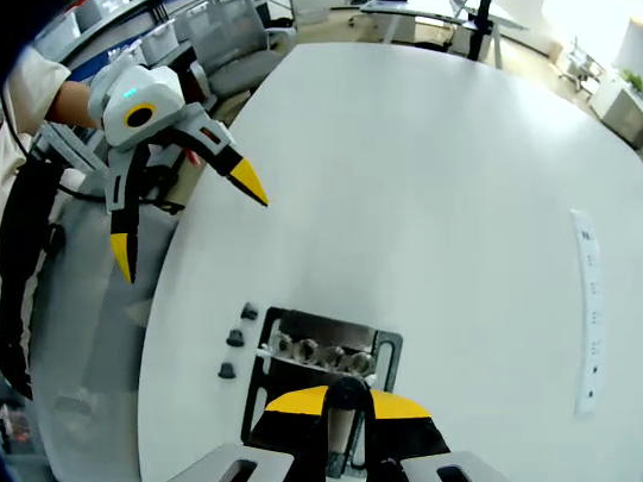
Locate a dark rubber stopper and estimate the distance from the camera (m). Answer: (x=347, y=389), 0.108 metres
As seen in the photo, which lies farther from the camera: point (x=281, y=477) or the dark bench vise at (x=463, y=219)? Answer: Not in the image.
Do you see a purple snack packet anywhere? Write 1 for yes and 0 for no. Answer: 0
